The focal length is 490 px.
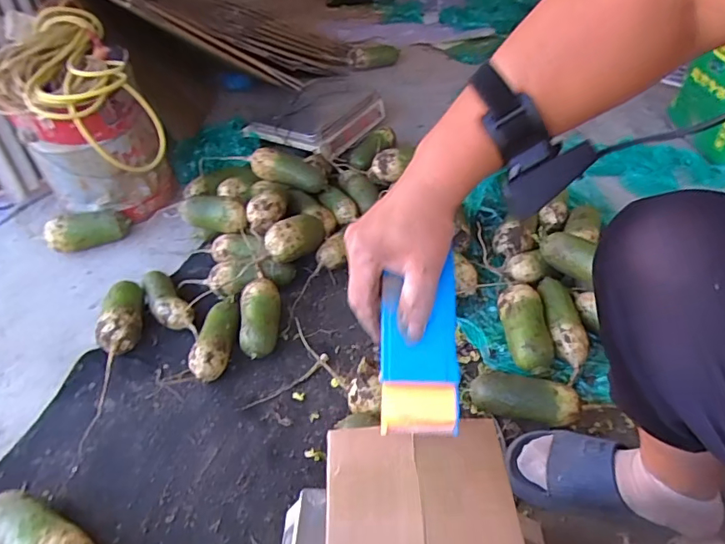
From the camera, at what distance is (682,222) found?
360mm

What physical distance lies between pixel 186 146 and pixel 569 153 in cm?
102.8

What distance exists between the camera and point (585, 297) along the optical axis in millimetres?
836

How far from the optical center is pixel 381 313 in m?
0.390

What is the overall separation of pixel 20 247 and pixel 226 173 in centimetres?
46.5

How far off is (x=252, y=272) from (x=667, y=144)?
100.7cm

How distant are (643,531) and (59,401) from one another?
867mm

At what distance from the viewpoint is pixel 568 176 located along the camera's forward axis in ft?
1.172

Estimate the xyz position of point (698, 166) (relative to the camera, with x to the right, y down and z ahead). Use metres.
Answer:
(0.801, -0.251, 1.159)

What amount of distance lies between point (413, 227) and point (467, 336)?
528 millimetres

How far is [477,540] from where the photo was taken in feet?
1.189

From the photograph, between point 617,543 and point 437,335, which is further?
point 617,543

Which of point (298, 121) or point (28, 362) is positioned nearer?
point (28, 362)

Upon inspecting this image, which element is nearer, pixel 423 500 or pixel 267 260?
pixel 423 500

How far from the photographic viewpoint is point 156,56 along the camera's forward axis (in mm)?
1283

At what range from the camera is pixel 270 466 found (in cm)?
70.5

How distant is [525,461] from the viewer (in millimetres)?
664

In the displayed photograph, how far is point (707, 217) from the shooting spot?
359 mm

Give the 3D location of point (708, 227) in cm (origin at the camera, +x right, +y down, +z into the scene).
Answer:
(25.0, -3.2, 35.2)

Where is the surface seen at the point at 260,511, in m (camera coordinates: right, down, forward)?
(-0.138, 0.325, 0.660)

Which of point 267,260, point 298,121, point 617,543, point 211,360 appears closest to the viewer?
point 617,543

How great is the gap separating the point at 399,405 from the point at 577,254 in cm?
58.8

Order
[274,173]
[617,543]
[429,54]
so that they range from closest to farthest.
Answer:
[617,543], [274,173], [429,54]
